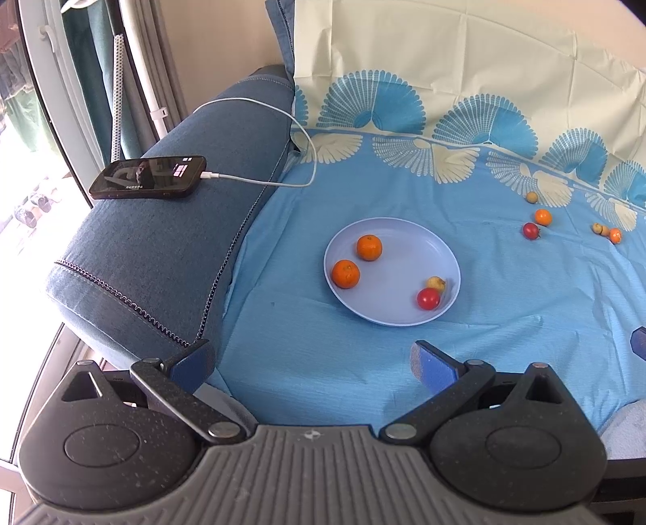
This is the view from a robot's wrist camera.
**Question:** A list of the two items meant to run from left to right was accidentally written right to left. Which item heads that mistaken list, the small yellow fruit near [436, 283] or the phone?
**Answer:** the small yellow fruit

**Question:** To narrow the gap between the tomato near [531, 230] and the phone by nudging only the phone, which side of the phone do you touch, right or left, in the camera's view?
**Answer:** left

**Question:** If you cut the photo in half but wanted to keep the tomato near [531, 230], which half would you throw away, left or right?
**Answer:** left

